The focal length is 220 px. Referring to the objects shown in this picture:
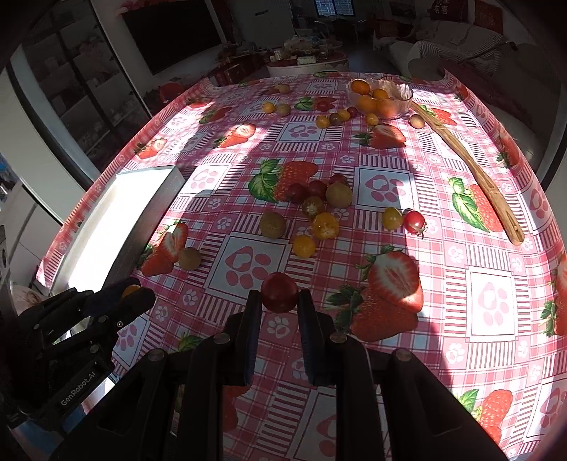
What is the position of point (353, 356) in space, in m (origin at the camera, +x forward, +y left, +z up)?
(0.062, -0.025, -0.038)

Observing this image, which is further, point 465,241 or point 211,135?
point 211,135

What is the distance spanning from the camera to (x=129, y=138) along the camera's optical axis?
5.071 feet

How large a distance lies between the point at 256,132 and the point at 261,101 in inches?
6.42

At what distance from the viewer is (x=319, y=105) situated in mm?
365

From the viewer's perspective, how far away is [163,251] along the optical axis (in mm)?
249

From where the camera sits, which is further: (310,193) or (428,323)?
(310,193)

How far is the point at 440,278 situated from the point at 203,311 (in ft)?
0.732

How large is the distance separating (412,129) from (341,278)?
0.943 feet

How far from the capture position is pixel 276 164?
28.4cm

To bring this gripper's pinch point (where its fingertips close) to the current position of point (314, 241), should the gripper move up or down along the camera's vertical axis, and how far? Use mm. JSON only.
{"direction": "up", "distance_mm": 37}

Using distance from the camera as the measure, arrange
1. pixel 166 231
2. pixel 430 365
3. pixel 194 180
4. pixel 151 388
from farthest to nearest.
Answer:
1. pixel 194 180
2. pixel 166 231
3. pixel 430 365
4. pixel 151 388

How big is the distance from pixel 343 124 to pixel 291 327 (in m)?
0.315

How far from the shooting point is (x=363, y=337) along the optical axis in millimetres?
148

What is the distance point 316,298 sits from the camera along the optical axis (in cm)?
17.6

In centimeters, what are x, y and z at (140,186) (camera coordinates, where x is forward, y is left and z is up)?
(35.0, 26.3, 10.7)

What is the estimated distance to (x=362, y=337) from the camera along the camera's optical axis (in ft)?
0.487

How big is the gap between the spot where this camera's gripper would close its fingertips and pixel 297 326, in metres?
0.051

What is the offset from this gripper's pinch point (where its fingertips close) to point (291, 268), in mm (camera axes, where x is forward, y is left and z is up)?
(67, -11, 13)

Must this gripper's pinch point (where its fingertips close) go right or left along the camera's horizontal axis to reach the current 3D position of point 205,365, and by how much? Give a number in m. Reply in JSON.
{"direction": "left", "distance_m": 0.024}

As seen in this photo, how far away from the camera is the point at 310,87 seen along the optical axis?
43.8 cm

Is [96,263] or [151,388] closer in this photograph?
[151,388]

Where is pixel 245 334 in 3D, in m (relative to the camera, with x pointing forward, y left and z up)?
(0.078, 0.012, -0.035)

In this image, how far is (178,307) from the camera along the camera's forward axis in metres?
0.201

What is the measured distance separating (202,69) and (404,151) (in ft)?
11.232

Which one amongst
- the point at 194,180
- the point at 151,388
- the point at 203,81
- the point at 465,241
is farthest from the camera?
the point at 203,81

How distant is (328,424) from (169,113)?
714mm
